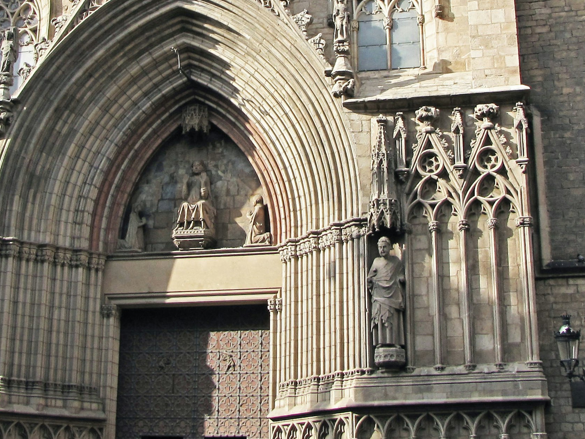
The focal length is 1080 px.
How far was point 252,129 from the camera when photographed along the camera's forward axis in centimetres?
1548

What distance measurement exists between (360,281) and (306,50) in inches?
127

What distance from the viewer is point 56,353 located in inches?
589

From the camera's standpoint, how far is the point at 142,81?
15735mm

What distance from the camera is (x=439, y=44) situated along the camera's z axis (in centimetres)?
1455

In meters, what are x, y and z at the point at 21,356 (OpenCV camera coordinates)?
(-3.66, 1.83, 14.69)

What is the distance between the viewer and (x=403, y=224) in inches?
531

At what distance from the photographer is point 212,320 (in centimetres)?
1555

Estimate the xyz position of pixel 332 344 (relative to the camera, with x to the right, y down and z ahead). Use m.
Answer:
(0.50, 1.54, 13.71)

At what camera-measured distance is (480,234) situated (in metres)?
13.5

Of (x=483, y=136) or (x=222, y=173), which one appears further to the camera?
(x=222, y=173)

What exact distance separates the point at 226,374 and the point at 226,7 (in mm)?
5145

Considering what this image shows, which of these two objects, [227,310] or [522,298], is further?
[227,310]

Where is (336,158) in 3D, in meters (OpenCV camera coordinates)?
(0.57, -0.81, 14.19)

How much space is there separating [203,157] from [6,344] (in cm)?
392

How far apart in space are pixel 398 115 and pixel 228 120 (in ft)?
9.75

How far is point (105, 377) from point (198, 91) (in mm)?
4309

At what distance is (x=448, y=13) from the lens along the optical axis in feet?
48.1

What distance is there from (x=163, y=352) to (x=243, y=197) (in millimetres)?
2481

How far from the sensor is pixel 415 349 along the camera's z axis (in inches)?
522
